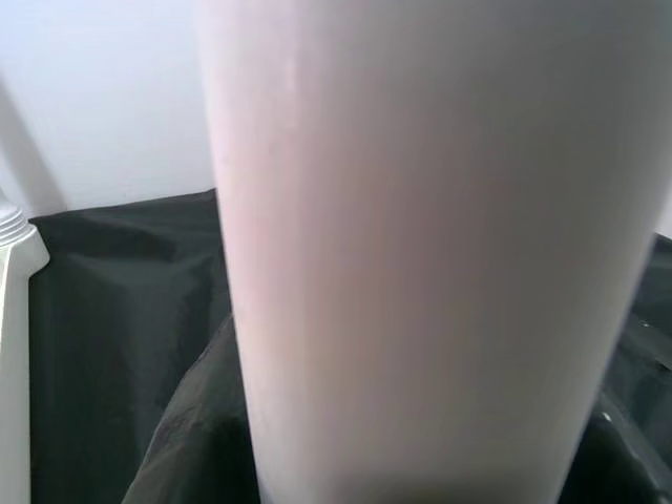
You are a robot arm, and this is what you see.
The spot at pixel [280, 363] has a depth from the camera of 5.5 cm.
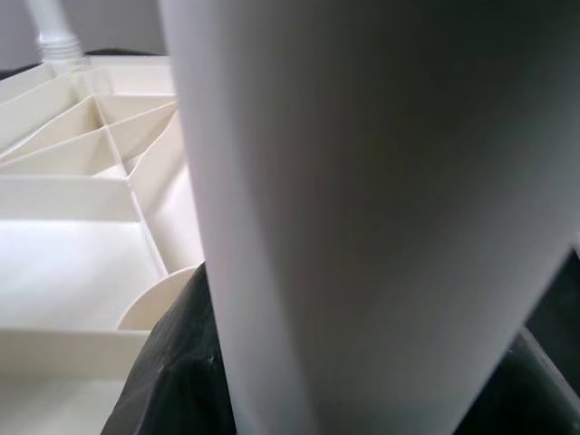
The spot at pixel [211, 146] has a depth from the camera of 5.0 cm.
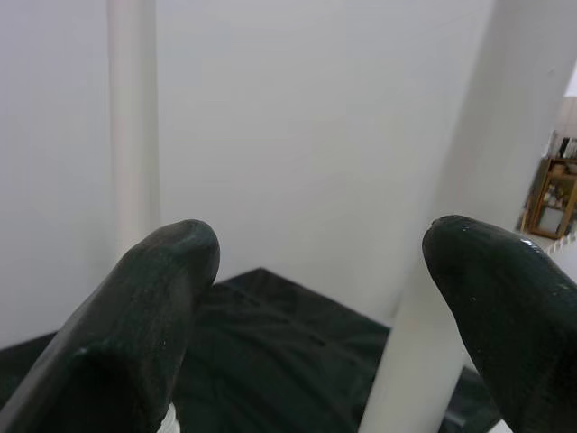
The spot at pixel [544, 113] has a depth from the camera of 10.3 cm.
